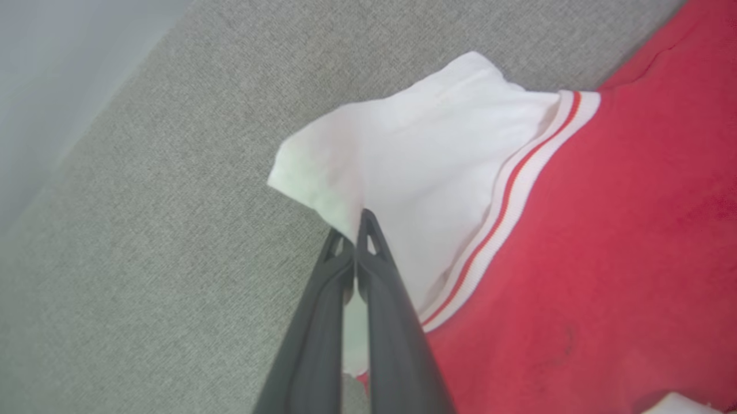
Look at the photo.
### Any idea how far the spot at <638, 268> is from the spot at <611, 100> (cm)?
Roughly 8.6 cm

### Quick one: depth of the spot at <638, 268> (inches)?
Roughly 5.3 in

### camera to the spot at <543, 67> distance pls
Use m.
Roughly 0.140 m

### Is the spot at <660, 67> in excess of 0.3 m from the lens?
No

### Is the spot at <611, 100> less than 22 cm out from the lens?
Yes

